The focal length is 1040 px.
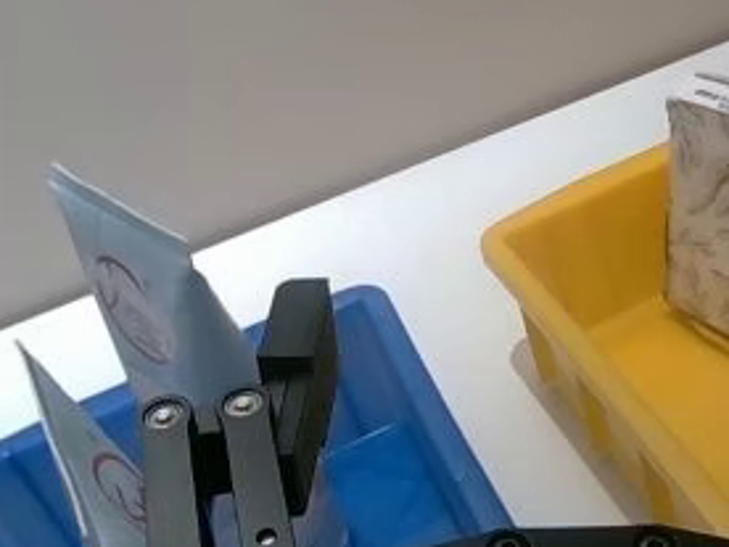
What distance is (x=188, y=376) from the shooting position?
310 millimetres

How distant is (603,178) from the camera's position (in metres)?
0.43

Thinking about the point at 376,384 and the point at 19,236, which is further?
the point at 19,236

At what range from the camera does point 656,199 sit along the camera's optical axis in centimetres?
43.4

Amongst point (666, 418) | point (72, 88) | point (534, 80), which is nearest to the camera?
point (666, 418)

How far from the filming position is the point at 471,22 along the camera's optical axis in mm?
594

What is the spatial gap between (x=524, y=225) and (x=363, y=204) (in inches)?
7.75

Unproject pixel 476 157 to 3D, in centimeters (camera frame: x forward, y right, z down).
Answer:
(61.8, 6.8, -7.0)

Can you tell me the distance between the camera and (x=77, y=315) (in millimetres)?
584

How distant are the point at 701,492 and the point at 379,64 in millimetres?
365

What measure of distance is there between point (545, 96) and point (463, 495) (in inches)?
14.32

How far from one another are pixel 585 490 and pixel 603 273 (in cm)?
9.4

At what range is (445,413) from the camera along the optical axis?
0.36 m

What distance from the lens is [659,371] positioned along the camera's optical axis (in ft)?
1.37

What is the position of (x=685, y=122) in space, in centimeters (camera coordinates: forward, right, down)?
(37.7, 12.1, -5.7)

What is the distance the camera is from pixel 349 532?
0.39 m

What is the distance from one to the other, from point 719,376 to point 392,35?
0.28 metres

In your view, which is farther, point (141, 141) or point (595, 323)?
point (141, 141)

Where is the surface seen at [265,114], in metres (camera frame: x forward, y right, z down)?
(0.578, -0.053, -0.087)

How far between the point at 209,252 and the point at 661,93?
11.35 inches

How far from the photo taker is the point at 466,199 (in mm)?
589

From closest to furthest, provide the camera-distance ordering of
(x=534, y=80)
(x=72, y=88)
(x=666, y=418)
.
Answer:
1. (x=666, y=418)
2. (x=72, y=88)
3. (x=534, y=80)
